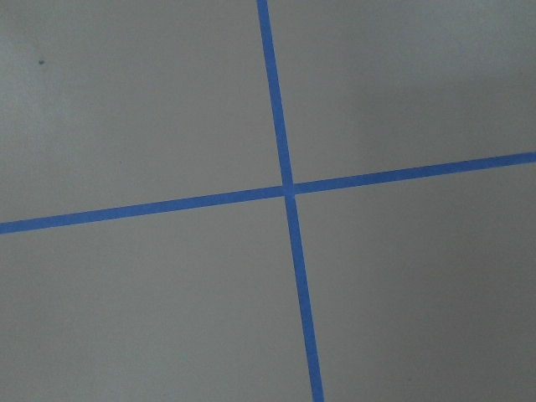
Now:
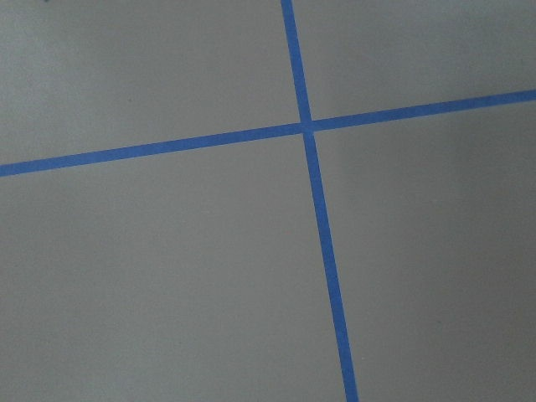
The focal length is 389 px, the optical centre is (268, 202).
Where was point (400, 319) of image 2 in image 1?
[374, 376]
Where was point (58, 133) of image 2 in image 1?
[52, 193]
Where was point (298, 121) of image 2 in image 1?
[280, 184]
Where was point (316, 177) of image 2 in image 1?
[297, 239]
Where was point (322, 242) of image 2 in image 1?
[301, 301]
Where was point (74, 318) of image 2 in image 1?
[67, 369]
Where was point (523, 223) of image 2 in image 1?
[494, 285]
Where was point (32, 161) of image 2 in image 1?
[27, 219]
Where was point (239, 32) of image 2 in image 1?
[226, 96]
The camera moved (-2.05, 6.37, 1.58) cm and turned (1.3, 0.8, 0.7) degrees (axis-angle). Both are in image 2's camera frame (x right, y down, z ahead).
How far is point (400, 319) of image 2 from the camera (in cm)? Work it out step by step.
Same point in image 1: (374, 376)
Lens distortion: small
With the camera's turn undone = (374, 376) rotated by (-1.3, -0.8, -0.7) degrees = (371, 385)
Parallax in y = 385 − 319 = 66 px
Pixels from centre = 385 − 202 = 183 px
Depth = (focal length × move down − pixels from centre × move ahead) / parallax = (389 × 6.37 − 183 × 1.58) / 66 = (2477.93 − 289.14) / 66 = 2188.79 / 66 = 33.2 cm
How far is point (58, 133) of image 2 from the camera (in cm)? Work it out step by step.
Same point in image 1: (52, 193)
Lens distortion: small
With the camera's turn undone = (52, 193) rotated by (-1.3, -0.8, -0.7) degrees = (45, 204)
Parallax in y = 204 − 133 = 71 px
Pixels from centre = 204 − 202 = 2 px
Depth = (focal length × move down − pixels from centre × move ahead) / parallax = (389 × 6.37 − 2 × 1.58) / 71 = (2477.93 − 3.16) / 71 = 2474.77 / 71 = 34.9 cm
